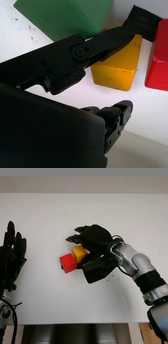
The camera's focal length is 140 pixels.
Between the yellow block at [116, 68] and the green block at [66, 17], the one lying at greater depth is the yellow block.
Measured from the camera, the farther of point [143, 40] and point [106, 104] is point [106, 104].
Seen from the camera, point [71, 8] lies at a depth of 86 millimetres.
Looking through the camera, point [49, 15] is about 96 millimetres away.
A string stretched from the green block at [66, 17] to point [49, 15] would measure 14 millimetres.
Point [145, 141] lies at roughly 767 millimetres from the camera.
